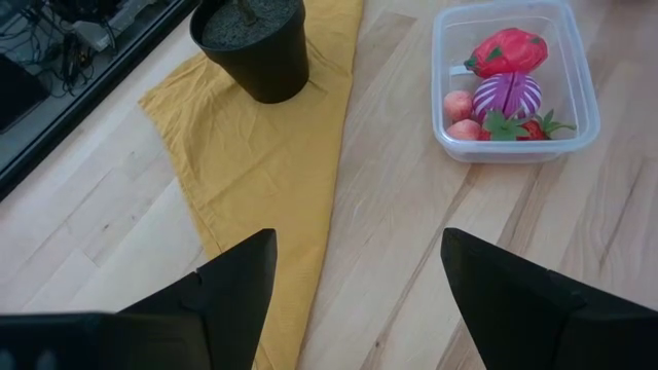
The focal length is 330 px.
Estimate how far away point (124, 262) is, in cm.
34.1
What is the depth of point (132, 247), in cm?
34.8
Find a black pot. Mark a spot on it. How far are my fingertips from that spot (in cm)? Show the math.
Where the fingertips would meet: at (362, 246), depth ≈ 11.0 cm
Black pot: at (265, 65), depth ≈ 33.2 cm
Forward = object depth - fingertip depth = 33.2 - 11.0 = 22.2 cm
Right of the fingertips ≈ -7.6 cm
Down from the fingertips ≈ -14.2 cm
Distance = √(forward² + right² + down²) = √(22.2² + (-7.6)² + (-14.2)²) = 27.4 cm
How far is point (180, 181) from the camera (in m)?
0.372
